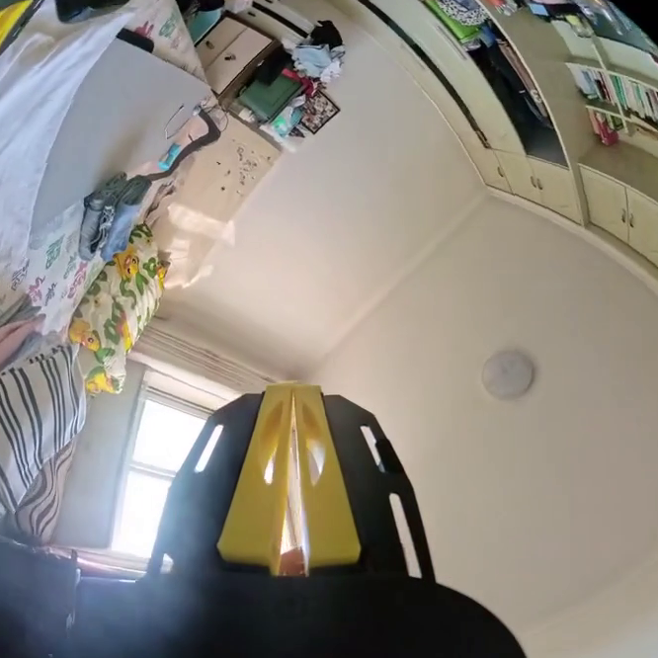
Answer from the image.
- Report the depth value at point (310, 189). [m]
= 2.814
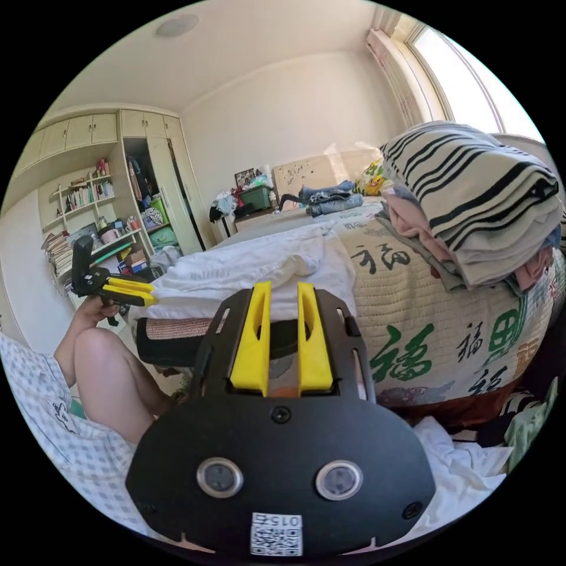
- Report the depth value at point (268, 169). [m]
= 2.394
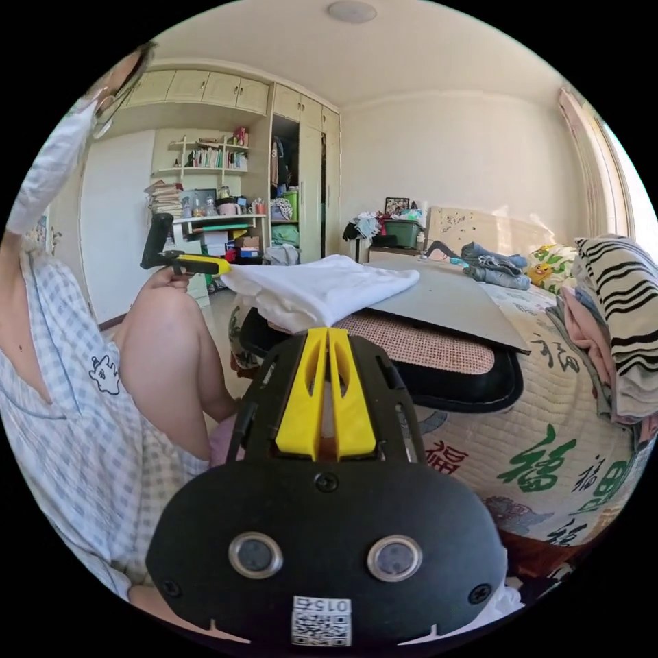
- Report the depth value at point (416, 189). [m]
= 2.175
